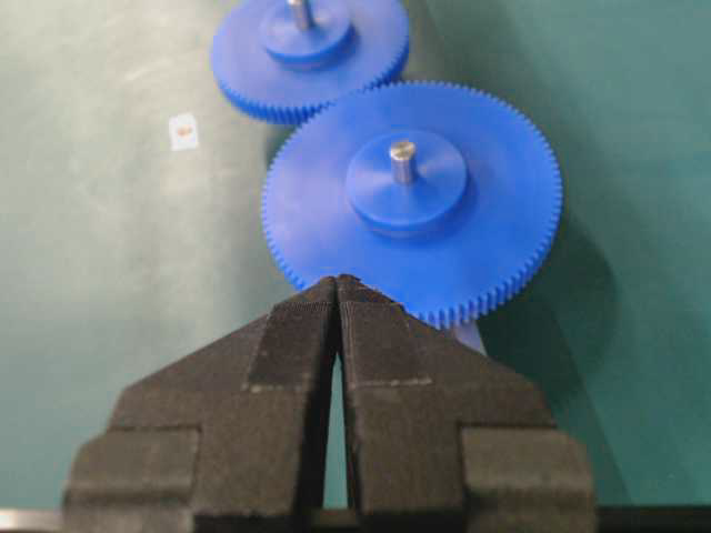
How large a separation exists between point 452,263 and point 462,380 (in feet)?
0.796

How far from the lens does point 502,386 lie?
0.091 meters

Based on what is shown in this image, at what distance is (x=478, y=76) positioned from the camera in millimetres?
470

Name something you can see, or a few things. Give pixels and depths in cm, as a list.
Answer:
- larger gear (411,200): 34.4 cm

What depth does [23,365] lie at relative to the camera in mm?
403

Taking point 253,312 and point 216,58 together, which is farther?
point 216,58

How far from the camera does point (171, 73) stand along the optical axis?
1.696 feet

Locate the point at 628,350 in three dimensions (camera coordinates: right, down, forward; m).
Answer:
(0.136, 0.036, 0.355)

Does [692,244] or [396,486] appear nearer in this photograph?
[396,486]

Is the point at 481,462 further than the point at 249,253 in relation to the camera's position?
No

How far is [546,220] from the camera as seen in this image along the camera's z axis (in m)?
0.336

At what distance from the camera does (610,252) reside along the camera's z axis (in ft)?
1.264

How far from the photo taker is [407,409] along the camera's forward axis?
0.284 feet

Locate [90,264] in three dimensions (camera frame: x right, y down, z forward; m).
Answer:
(-0.157, -0.007, 0.435)

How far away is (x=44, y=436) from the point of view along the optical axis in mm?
377

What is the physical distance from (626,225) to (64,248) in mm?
330

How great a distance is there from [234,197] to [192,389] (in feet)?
1.195

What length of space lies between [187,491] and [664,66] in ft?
1.500
